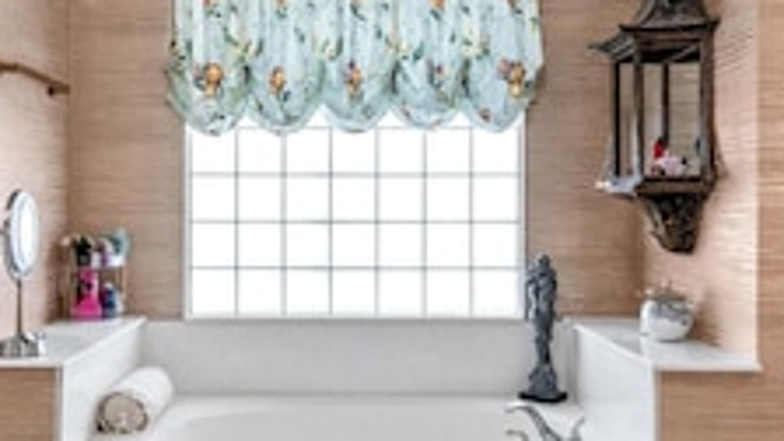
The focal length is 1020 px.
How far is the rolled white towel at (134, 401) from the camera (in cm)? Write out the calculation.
Edges: (98, 433), (170, 375)
True span: about 30.2 cm
Span in the image = sqrt((170 - 98)^2 + (433 - 375)^2) = 92 px
Depth = focal length * true span / span in the image = 1020 * 30.2 / 92 = 334.8 cm
